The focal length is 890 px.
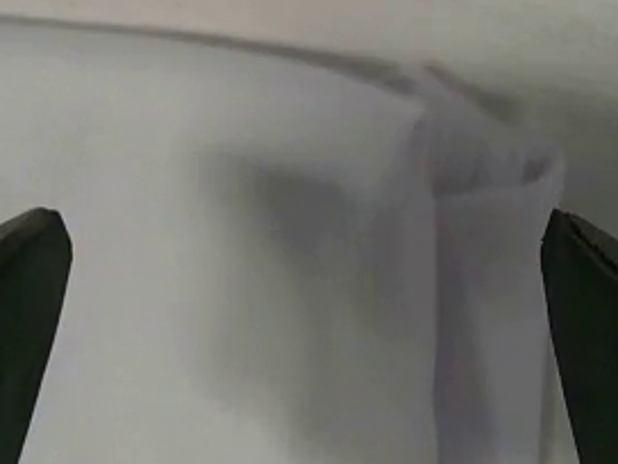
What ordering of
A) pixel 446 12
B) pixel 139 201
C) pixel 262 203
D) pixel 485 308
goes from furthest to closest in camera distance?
1. pixel 139 201
2. pixel 262 203
3. pixel 485 308
4. pixel 446 12

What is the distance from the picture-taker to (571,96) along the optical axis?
0.573ft

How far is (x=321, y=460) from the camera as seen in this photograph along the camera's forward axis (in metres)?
0.248

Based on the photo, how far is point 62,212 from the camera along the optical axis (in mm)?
265

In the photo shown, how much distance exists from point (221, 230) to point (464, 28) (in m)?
0.088

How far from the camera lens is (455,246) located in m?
0.201

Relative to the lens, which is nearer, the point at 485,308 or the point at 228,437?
the point at 485,308

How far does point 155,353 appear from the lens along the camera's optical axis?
26.7 cm

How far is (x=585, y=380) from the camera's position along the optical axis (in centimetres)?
12.9

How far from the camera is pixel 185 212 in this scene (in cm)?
24.0

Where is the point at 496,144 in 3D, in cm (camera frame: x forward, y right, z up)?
(18.7, 4.0, 1.9)

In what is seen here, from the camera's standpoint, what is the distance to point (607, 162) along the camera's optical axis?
6.93 inches

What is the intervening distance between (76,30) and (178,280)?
2.89 inches

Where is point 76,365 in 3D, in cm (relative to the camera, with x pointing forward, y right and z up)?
(28.9, -7.3, -4.1)

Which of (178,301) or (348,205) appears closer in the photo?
(348,205)

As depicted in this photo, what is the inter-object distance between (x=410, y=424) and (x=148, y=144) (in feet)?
0.324

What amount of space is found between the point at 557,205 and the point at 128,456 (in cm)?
17.0

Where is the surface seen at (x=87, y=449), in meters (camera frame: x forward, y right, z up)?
(0.302, -0.072, -0.070)

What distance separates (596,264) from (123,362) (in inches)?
7.29

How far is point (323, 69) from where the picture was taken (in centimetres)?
20.1

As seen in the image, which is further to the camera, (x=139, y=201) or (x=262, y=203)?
(x=139, y=201)

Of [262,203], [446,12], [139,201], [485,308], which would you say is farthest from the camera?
[139,201]
